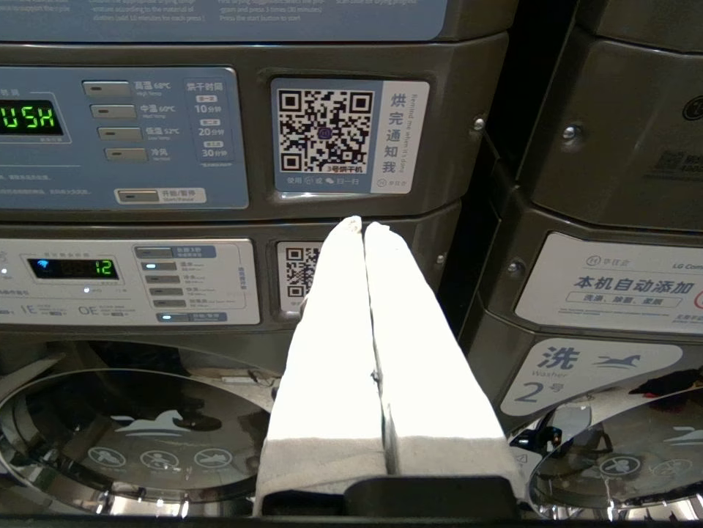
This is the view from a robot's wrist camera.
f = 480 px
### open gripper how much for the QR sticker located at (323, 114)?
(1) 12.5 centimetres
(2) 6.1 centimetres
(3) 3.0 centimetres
(2)

